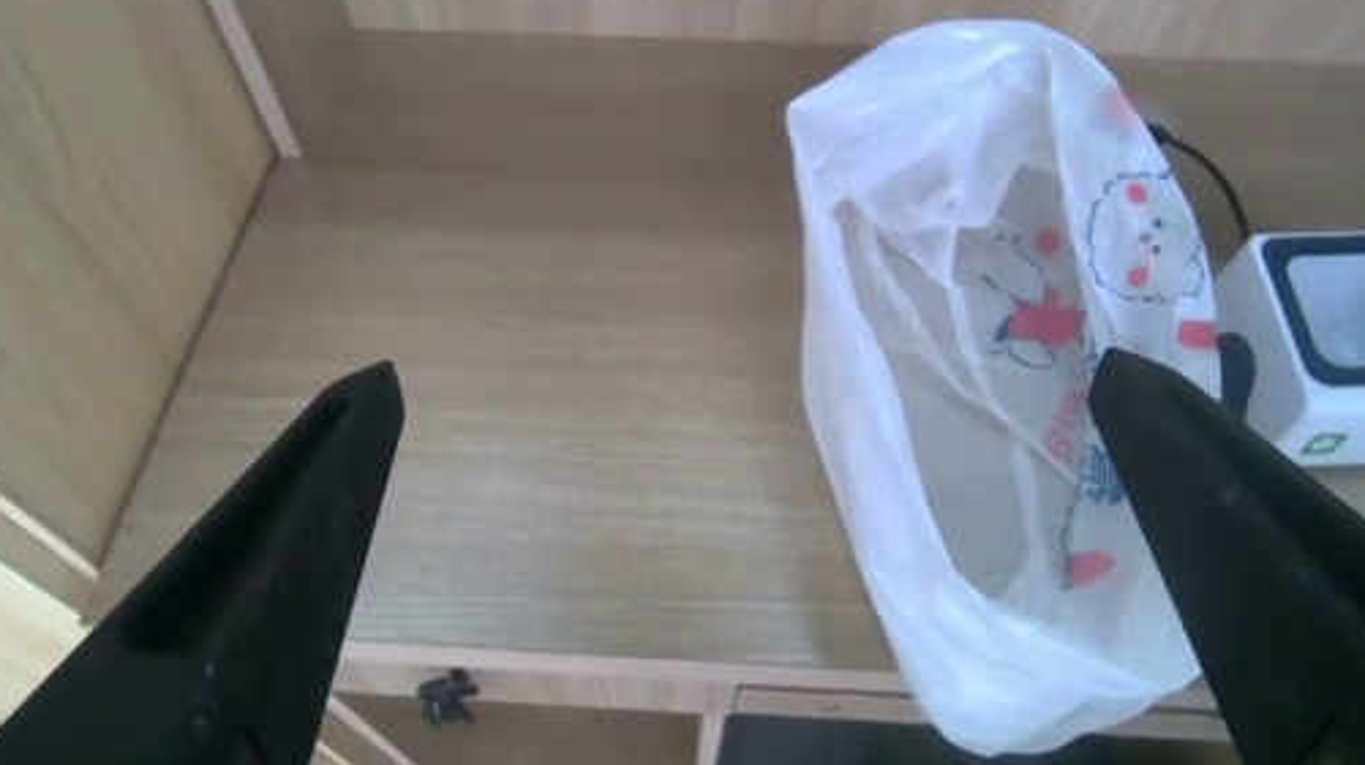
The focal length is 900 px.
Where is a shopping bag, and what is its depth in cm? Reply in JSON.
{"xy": [1017, 385], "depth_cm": 47.6}
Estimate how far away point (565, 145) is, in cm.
58.0
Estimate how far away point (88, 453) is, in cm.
42.1
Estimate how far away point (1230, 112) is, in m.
0.598
